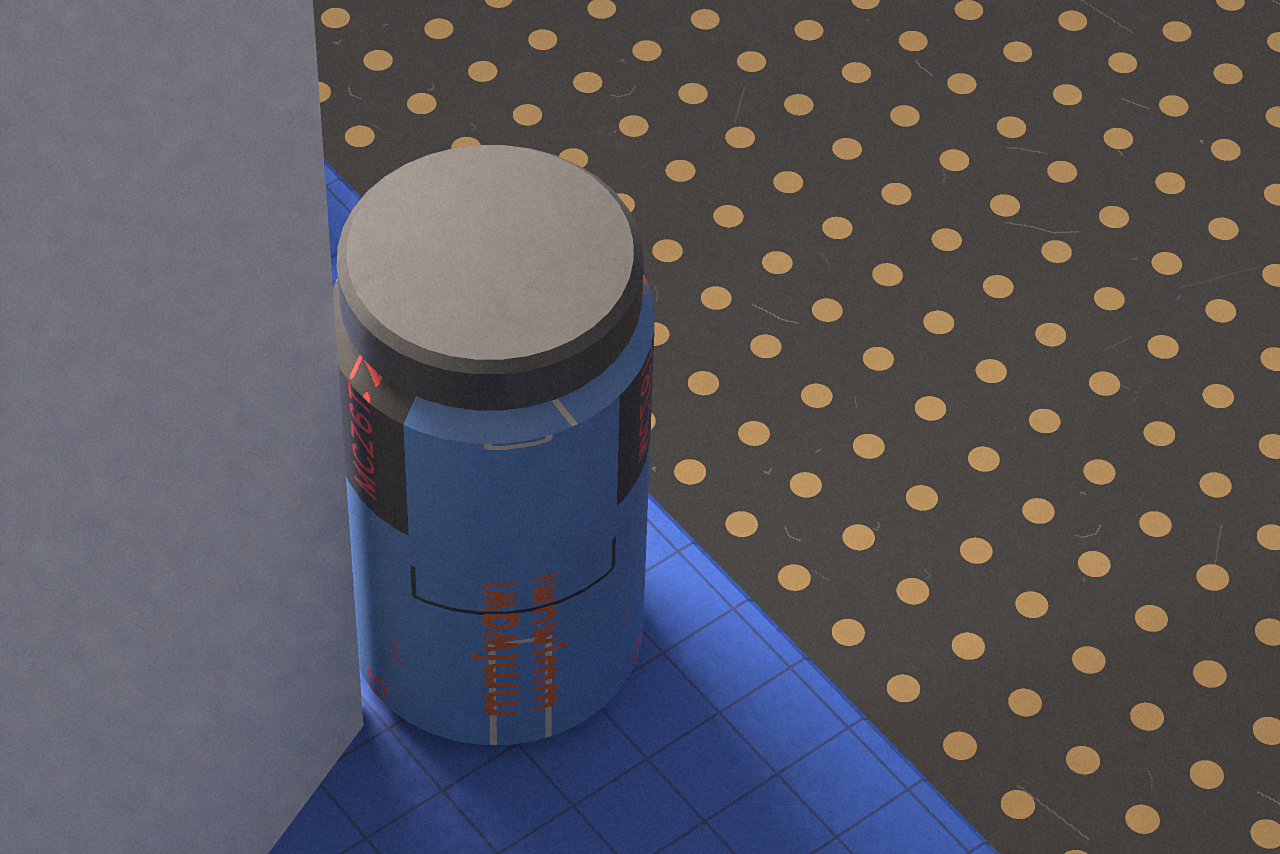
Operator: Tell me the distance between the camera and the jar located at 495,440.
Robot: 0.69 meters
Operator: Find the real distance, not the image one, between the spot at 965,480 and the jar located at 495,440.
Robot: 1.20 meters
Operator: The spot at 850,397 — depth?
Robot: 1.91 meters
